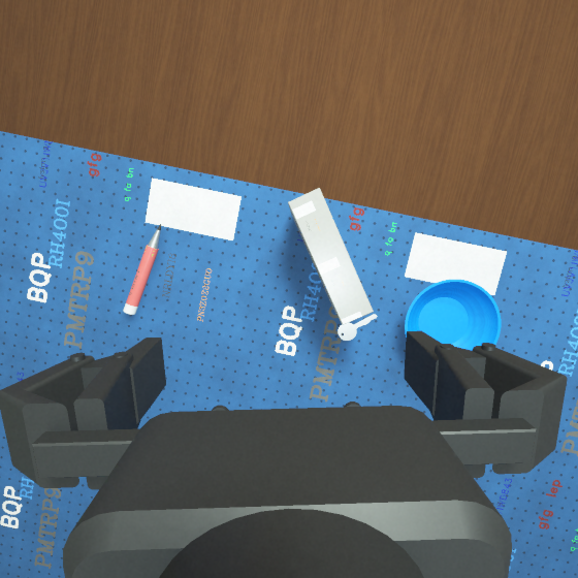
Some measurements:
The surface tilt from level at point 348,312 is 0°.
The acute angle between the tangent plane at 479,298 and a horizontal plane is 53°.
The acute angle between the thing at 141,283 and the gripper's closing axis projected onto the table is 66°.
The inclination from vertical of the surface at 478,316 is 44°.
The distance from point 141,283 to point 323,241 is 254 mm.
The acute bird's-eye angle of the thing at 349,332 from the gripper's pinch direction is 19°.
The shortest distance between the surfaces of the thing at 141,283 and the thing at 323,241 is 170 mm.
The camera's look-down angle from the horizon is 83°.
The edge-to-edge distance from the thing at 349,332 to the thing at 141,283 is 261 mm.
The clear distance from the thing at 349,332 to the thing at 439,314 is 39 mm.
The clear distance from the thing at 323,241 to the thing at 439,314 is 57 mm.
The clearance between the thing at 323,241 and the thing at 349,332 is 23 mm.
